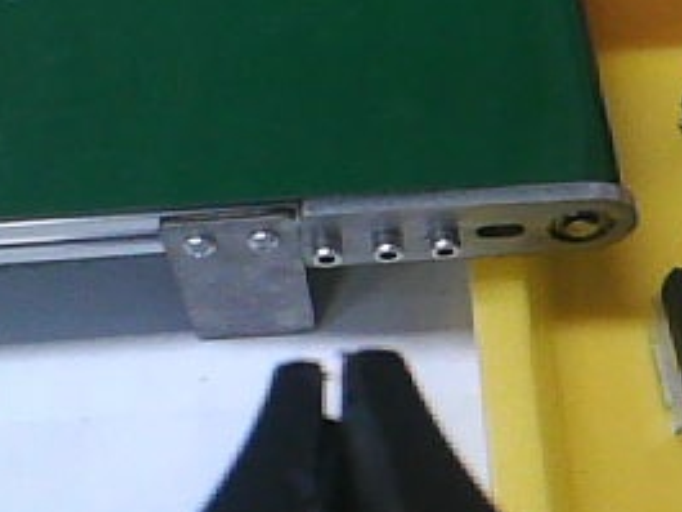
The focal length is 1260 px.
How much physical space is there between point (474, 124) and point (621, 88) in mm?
101

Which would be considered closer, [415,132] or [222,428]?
[415,132]

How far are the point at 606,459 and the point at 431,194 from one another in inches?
3.62

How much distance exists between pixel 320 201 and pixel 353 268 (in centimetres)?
7.2

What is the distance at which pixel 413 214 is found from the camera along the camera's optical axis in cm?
30.0

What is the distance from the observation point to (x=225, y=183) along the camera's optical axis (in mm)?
304

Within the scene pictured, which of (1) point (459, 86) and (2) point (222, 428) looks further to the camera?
(2) point (222, 428)

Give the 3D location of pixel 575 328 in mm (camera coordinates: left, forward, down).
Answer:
(-65, 357, 20)

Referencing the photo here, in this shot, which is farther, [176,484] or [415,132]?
[176,484]

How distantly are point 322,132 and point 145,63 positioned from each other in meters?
0.050

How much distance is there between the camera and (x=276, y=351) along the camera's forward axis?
362mm

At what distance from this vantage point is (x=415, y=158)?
12.00 inches

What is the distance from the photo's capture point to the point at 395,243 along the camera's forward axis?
30.7cm

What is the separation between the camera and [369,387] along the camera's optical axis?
0.109m

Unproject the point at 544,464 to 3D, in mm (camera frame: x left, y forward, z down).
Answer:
(-49, 316, 50)

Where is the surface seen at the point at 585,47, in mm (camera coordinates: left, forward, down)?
(-62, 319, -53)

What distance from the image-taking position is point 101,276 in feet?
1.218

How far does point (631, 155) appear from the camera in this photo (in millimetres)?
381

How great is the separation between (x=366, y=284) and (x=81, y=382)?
0.085 m

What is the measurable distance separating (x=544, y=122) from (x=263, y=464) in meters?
0.225

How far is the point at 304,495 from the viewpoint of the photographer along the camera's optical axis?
0.091 meters
